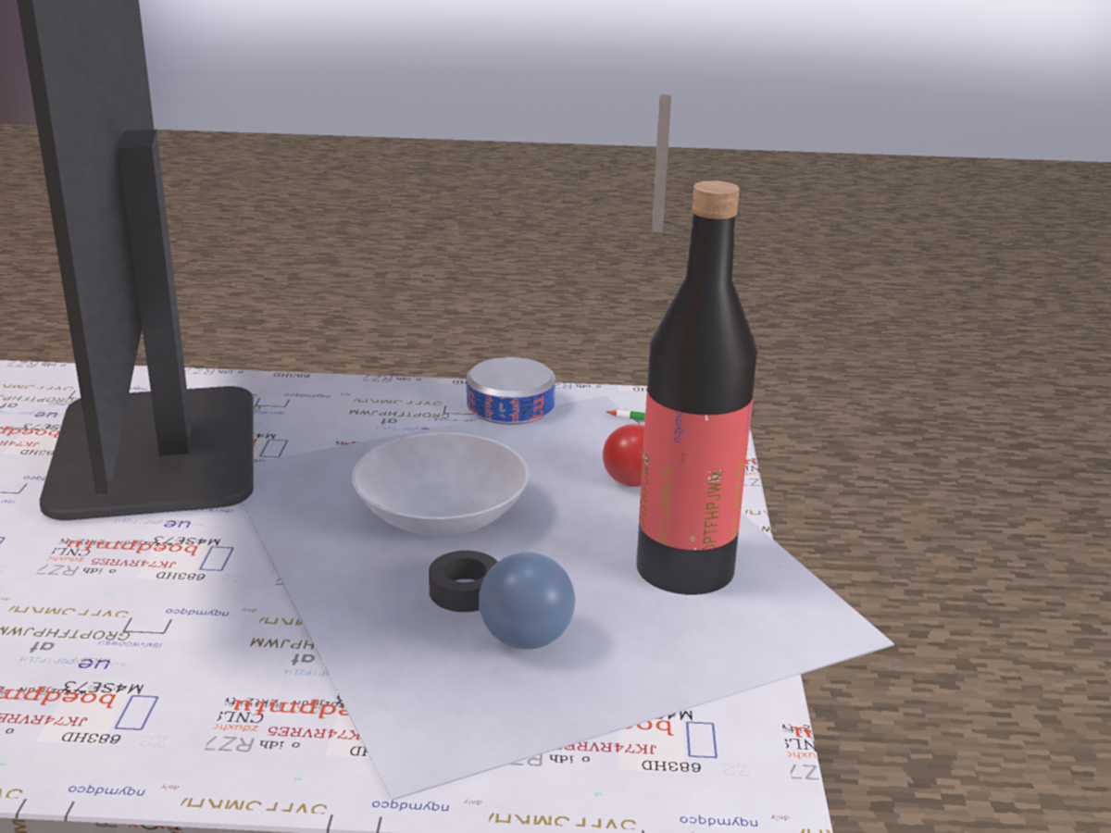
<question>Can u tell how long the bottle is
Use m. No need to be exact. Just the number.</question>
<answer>0.31</answer>
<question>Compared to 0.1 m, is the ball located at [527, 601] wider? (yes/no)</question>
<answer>No.</answer>
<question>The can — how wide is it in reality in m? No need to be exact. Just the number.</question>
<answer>0.08</answer>
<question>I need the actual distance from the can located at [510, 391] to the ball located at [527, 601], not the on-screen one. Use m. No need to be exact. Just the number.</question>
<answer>0.36</answer>
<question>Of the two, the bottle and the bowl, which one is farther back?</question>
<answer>bowl</answer>
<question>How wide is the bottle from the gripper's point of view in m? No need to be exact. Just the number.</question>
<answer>0.07</answer>
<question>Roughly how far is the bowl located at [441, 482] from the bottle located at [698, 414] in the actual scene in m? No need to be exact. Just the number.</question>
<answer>0.28</answer>
